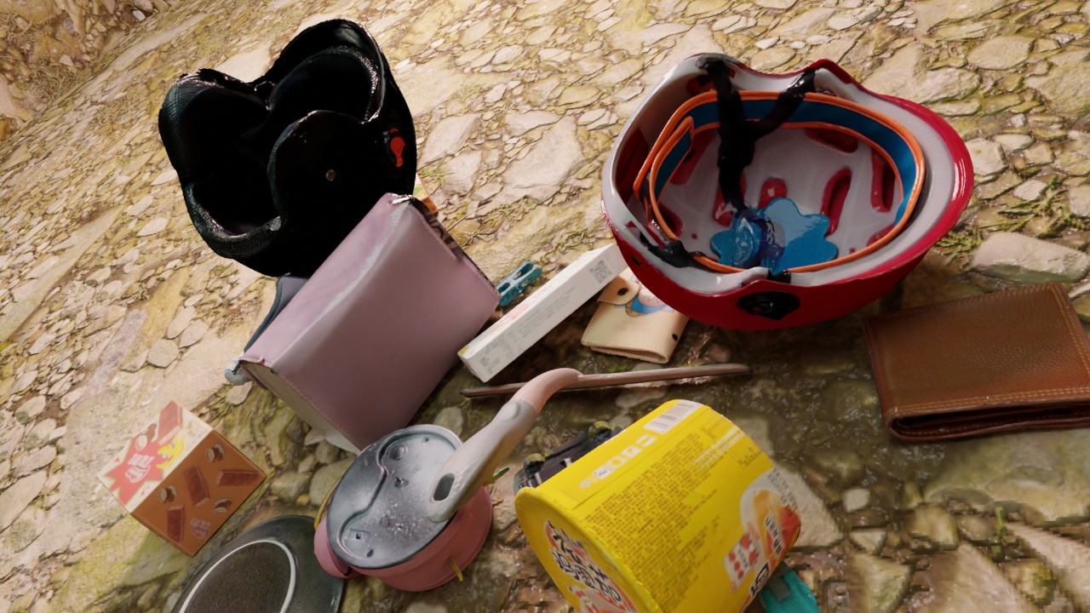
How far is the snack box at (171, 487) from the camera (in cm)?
71.3
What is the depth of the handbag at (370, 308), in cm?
68.6
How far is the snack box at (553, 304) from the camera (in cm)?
67.4
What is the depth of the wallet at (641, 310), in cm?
65.9
